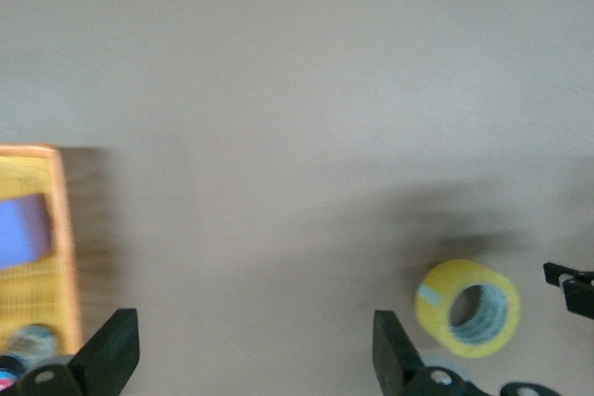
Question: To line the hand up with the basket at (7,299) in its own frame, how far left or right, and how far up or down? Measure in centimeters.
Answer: 28 cm to the left / 9 cm down.

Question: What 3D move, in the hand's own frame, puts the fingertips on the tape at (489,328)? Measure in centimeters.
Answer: 26 cm to the right / 14 cm down / 31 cm forward.

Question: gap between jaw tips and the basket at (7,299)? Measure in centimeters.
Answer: Approx. 39 cm.

